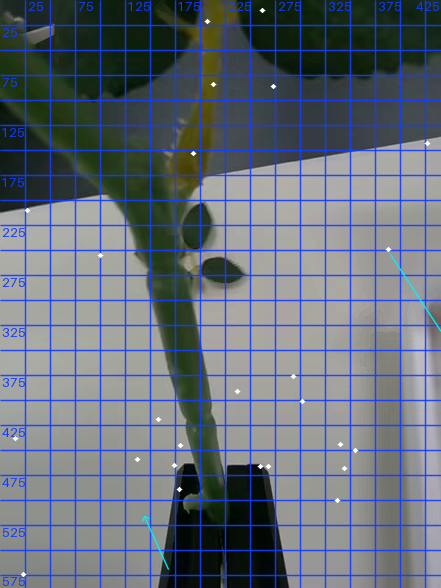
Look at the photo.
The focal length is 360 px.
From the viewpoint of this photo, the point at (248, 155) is 132.3 cm away.
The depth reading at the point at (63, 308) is 40.7 cm.
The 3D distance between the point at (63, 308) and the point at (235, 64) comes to 144.7 cm.
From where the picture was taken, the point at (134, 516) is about 31.9 cm away.
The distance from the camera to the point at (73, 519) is 33.3 cm.
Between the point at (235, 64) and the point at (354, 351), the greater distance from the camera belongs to the point at (235, 64).
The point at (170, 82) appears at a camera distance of 152.3 cm.
